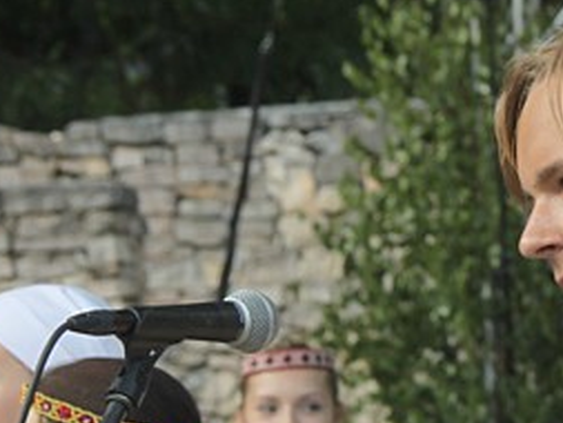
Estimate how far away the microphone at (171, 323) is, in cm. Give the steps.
Edge pixels: (65, 324), (278, 324)
Real size across the view: about 24.2 cm
Size in pixels = 278 - 65 = 213 px
Focal length: about 1950 px
Depth = focal length * real size / size in pixels = 1950 * 24.2 / 213 = 221.5 cm
